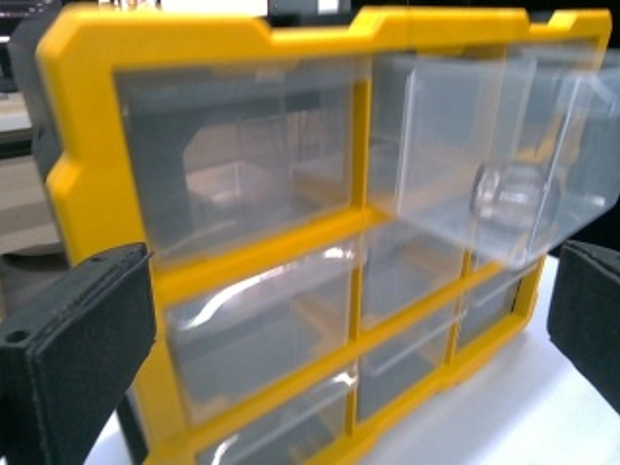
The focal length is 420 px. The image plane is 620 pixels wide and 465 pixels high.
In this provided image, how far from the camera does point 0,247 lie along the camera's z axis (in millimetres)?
1209

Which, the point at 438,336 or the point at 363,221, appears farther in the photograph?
the point at 438,336

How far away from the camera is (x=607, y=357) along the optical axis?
80 millimetres

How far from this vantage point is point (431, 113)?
0.619 ft

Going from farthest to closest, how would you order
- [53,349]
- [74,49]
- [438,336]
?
1. [438,336]
2. [74,49]
3. [53,349]

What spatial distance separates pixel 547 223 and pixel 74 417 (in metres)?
0.188

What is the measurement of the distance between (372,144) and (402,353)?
0.540ft

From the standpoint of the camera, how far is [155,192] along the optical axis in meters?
0.164

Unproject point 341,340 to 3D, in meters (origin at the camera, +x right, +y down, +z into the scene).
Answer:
(0.021, 0.069, 0.272)

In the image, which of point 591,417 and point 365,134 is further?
point 591,417

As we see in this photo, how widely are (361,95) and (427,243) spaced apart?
0.129 meters

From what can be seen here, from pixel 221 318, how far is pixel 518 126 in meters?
0.152

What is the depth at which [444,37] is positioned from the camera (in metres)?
0.220

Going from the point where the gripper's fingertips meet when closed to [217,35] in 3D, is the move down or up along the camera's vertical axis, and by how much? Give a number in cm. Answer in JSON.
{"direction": "up", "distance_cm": 7.6}

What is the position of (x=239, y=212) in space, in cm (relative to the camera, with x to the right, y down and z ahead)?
(-3.2, -0.9, 19.1)

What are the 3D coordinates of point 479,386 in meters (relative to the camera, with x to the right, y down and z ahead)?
(0.160, 0.146, 0.397)

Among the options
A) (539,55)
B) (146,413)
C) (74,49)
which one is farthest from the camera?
(539,55)

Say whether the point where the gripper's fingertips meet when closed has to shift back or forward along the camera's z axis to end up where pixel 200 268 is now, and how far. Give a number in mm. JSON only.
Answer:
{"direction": "forward", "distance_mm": 71}

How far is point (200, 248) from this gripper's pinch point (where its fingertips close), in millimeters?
91

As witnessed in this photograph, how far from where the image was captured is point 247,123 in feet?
0.578

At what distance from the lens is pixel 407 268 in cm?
29.0

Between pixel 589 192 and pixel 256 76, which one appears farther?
pixel 589 192

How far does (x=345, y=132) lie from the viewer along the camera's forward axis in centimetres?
21.1

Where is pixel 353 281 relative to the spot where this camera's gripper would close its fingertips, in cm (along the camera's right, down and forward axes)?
(1.8, 2.3, 14.4)

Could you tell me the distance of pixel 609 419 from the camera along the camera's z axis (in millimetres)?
364

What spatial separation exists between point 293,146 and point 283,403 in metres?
0.151

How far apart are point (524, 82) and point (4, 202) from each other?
4.587 ft
